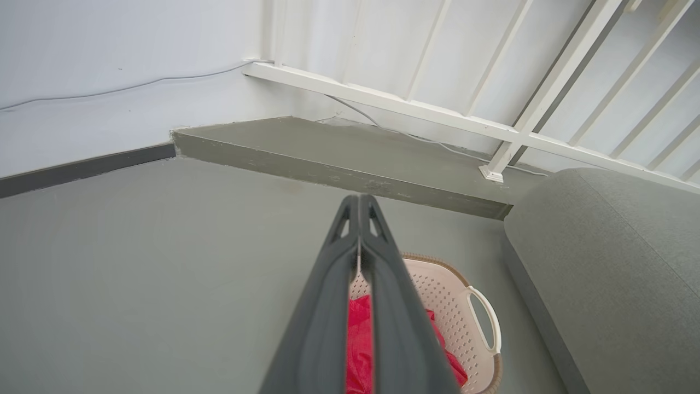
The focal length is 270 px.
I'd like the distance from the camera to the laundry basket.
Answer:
48.6cm
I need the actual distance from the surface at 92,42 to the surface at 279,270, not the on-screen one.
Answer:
56.6cm
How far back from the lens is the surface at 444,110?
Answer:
79.1cm
